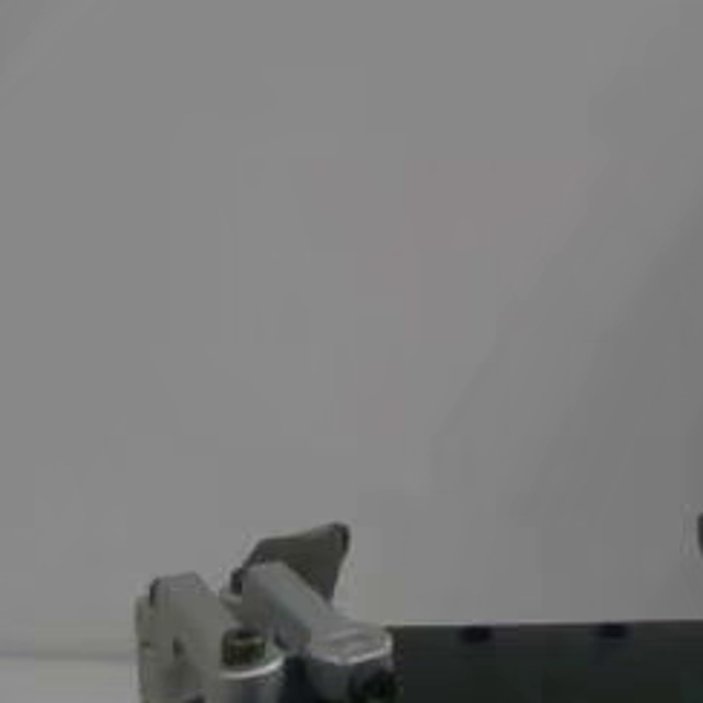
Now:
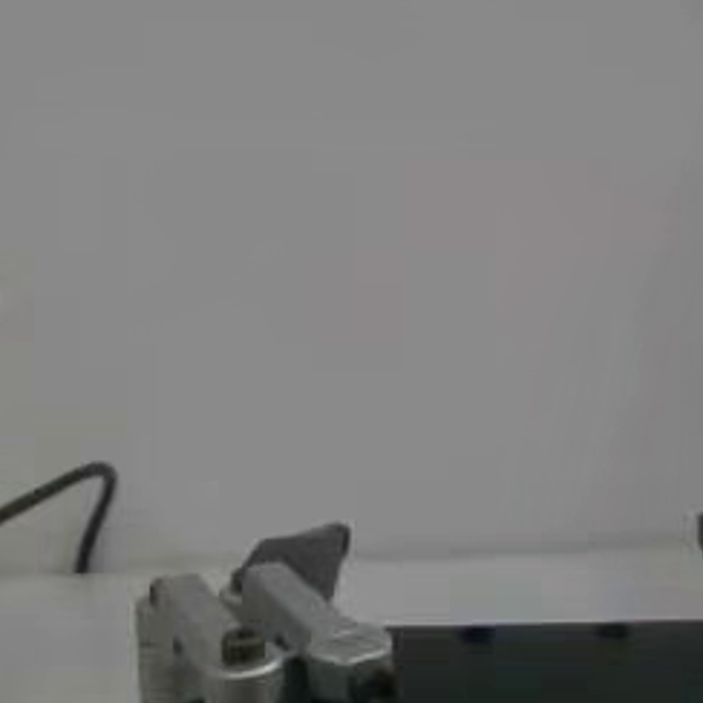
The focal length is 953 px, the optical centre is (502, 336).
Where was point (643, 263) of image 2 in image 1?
[479, 367]
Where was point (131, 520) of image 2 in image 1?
out of view
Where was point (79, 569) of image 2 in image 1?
out of view
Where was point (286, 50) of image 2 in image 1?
[122, 85]
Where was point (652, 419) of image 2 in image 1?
[469, 533]
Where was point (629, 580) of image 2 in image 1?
out of view
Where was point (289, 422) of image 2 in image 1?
[60, 492]
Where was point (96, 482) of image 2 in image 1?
out of view
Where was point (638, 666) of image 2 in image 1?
on the gripper
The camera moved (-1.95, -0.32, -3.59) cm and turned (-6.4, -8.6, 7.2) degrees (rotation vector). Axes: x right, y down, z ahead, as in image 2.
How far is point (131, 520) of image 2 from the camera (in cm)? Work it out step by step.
Same point in image 1: out of view, so can't triangulate
Depth ≈ 55.2 cm
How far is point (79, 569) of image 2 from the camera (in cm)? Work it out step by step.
Same point in image 1: out of view, so can't triangulate
Depth ≈ 54.4 cm
